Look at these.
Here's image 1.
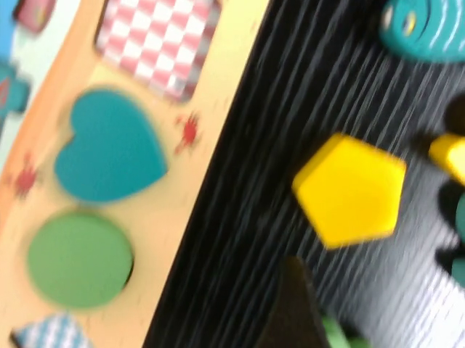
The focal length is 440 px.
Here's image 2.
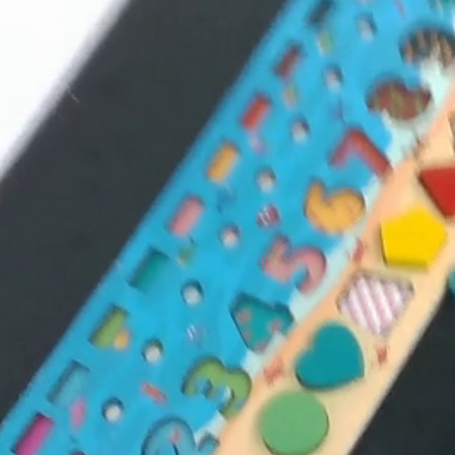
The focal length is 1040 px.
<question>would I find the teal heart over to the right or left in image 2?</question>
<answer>right</answer>
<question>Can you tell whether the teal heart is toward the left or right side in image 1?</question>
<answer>left</answer>
